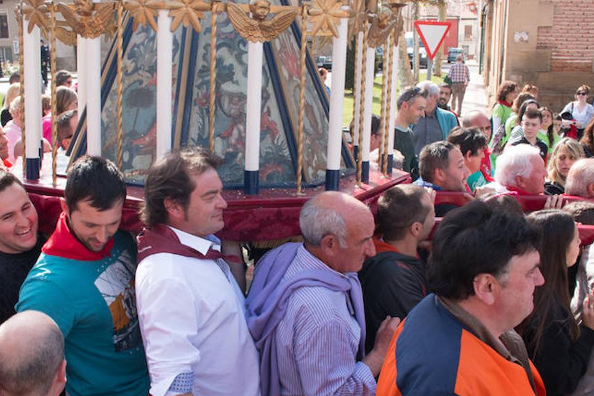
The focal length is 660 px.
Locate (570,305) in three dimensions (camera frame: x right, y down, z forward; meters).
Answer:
(1.22, 0.48, 2.99)

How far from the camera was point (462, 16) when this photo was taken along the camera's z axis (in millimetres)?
79769

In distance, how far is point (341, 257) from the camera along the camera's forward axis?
2.55 meters

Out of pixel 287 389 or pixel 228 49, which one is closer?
pixel 287 389

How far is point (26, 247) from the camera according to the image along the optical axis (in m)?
2.65

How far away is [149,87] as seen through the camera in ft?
9.94

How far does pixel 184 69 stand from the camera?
3000 mm

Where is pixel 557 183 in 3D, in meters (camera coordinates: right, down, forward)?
(2.12, -0.11, 5.49)

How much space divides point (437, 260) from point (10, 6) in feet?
169

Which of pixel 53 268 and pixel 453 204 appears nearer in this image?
pixel 53 268

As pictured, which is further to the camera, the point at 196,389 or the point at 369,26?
the point at 369,26

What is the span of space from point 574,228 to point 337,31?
1.31 meters

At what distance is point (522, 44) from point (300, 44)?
45.3 ft

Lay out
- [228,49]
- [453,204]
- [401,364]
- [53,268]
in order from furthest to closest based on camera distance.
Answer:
[453,204] > [228,49] > [53,268] > [401,364]

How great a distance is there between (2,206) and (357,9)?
1744mm

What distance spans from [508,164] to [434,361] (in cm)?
263

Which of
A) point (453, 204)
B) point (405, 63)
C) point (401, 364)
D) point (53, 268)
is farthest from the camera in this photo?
point (405, 63)

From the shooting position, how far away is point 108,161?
242 centimetres

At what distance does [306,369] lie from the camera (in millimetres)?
2411

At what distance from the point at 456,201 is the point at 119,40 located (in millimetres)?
2114

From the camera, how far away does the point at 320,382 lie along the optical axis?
2400 millimetres

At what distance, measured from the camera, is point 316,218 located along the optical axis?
99.1 inches

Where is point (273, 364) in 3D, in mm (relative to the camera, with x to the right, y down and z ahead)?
(-91, 648, 2566)
